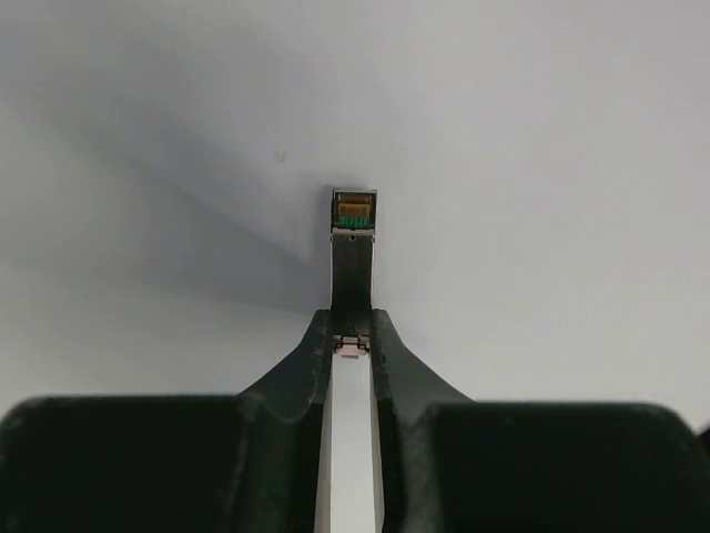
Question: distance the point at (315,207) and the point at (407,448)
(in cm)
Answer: That's roughly 10.3 cm.

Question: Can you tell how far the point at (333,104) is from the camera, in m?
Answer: About 0.125 m from the camera.

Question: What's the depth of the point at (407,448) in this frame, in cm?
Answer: Estimated at 4.6 cm.

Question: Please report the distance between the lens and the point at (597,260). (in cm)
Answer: About 15.7 cm from the camera.

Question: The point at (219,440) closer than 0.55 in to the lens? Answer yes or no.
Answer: no

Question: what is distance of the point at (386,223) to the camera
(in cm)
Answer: That's 14.4 cm.

